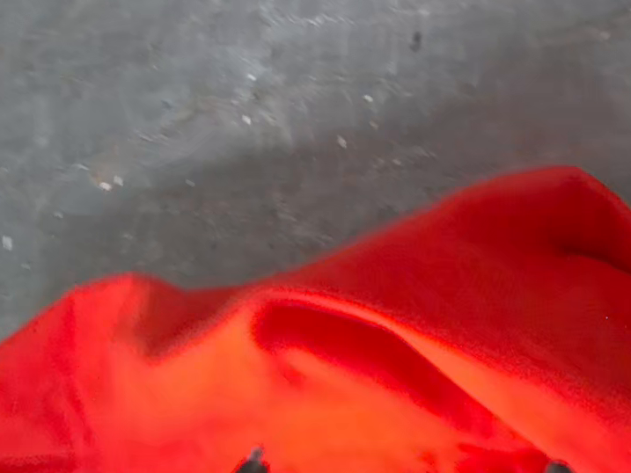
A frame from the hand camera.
Query: what is distance of the spot at pixel (367, 172) to the camera
Result: I'd estimate 12.1 inches.
Query: what is distance of the spot at pixel (21, 75) to the camera
Result: I'd estimate 20.4 inches.
Query: what is distance of the spot at pixel (298, 209) to the camera
Result: I'd estimate 13.2 inches.
